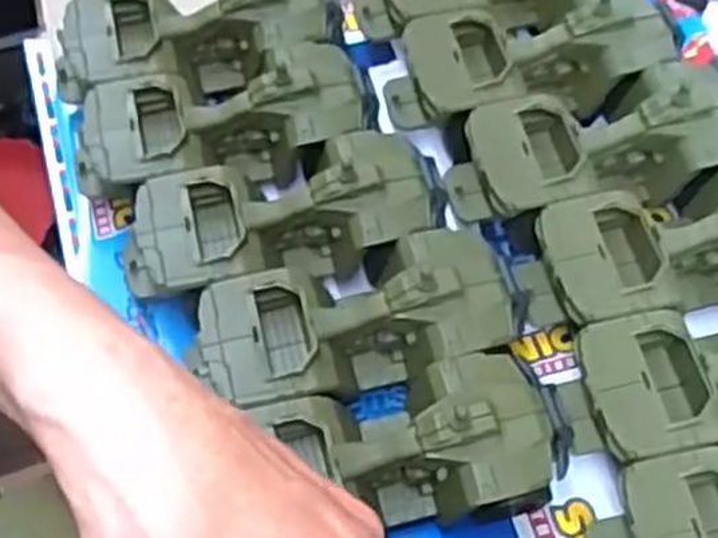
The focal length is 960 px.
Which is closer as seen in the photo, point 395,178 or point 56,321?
point 56,321

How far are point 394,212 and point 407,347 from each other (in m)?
0.080

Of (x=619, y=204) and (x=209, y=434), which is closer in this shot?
(x=209, y=434)

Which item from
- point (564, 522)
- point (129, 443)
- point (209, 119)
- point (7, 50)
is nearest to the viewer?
point (129, 443)

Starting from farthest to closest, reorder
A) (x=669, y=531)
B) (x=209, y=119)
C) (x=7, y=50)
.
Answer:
(x=7, y=50)
(x=209, y=119)
(x=669, y=531)

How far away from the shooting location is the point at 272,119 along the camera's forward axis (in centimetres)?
60.6

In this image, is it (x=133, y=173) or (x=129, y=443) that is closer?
(x=129, y=443)

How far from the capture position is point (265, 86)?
593mm

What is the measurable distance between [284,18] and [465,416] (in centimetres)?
30.7

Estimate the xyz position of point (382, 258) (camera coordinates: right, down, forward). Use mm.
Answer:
(14, -6, 588)

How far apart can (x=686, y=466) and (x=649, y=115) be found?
0.217m

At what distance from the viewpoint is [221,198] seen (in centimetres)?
58.8

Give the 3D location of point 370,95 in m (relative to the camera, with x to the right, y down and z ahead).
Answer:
(0.007, -0.111, 0.614)

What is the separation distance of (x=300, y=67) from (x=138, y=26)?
13.5cm

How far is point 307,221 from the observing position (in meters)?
0.582

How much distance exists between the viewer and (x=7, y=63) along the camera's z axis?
3.855 ft

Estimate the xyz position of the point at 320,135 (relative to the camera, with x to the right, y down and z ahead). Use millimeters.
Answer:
(-24, -84, 605)

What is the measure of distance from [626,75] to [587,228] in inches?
5.02

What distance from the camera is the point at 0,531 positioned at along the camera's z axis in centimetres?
26.2

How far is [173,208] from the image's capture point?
57.2 cm

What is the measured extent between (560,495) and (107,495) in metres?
0.383

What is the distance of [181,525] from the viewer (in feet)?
0.720

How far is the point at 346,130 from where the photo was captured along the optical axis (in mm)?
610
